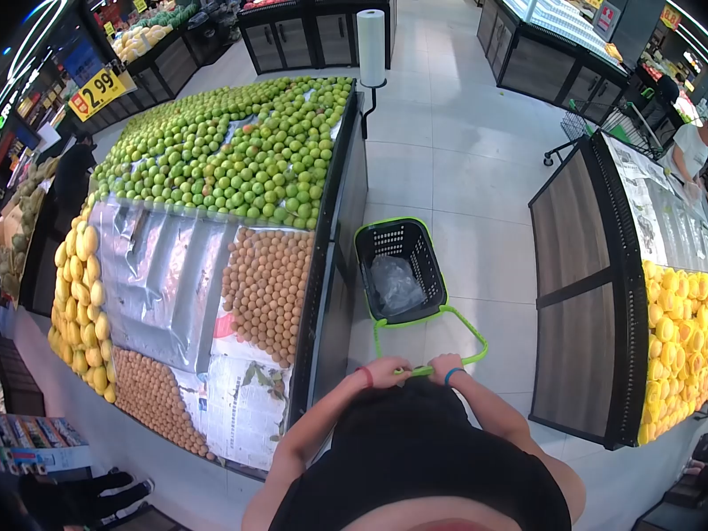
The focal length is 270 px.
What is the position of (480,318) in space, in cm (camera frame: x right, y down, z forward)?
(82.6, 34.6, 163.2)

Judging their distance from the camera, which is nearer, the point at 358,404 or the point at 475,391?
the point at 475,391

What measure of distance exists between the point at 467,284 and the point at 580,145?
119.8cm

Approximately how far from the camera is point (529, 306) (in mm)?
1571

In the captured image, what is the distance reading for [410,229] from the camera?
145.7cm

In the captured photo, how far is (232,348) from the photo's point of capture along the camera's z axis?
0.69 meters

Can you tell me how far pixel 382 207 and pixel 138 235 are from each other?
152.3 cm

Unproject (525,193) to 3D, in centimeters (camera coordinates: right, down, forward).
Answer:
(140.7, -60.4, 187.4)

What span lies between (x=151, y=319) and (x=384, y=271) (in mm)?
1193

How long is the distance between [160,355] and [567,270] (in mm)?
1943

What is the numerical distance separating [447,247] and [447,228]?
0.14 meters

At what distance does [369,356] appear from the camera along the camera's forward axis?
1547 mm

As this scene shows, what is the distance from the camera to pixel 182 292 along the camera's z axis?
678mm

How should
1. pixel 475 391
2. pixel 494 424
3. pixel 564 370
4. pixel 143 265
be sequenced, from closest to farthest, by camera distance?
pixel 494 424
pixel 475 391
pixel 143 265
pixel 564 370

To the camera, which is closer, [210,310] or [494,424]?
[494,424]

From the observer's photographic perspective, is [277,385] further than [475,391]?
Yes

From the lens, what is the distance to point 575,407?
935 millimetres

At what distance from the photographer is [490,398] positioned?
0.51m

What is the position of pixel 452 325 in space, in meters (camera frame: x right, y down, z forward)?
(0.616, 0.371, 1.605)

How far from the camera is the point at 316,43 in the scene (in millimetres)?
2266

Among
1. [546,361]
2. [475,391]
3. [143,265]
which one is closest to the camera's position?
[475,391]

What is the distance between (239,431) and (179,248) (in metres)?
0.56

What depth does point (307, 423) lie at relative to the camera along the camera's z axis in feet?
1.53
